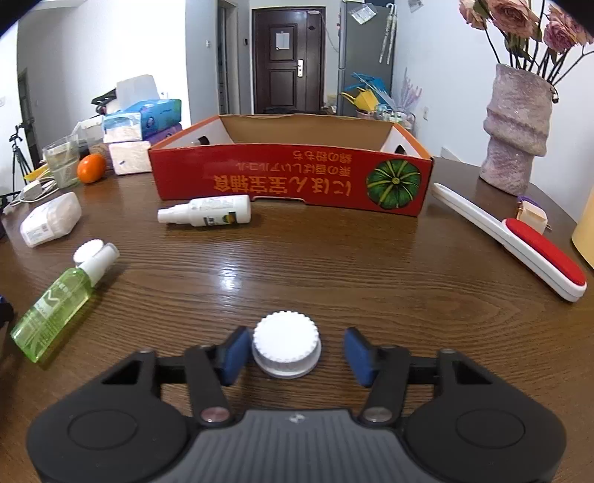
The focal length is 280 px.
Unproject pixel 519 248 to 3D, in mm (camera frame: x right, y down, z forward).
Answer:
(239, -21, 227)

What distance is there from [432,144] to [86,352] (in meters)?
1.773

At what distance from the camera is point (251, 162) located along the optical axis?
0.910 feet

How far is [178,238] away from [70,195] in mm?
206

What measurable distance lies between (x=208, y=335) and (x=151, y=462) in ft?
0.454

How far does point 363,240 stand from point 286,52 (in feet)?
15.526

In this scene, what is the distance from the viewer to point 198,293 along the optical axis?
0.201 m

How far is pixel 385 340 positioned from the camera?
0.170 meters

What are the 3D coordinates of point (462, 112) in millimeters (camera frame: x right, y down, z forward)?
(782, -742, 992)

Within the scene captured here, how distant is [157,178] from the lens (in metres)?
0.302

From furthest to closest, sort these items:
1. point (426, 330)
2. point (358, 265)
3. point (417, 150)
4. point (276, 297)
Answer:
1. point (417, 150)
2. point (358, 265)
3. point (276, 297)
4. point (426, 330)

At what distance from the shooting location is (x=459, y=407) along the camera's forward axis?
0.052m

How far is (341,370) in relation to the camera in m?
0.154

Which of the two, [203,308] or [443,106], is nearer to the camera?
[203,308]

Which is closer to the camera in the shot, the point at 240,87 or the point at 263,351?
the point at 263,351

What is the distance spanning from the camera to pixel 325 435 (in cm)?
4.9

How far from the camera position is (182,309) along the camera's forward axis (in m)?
0.188
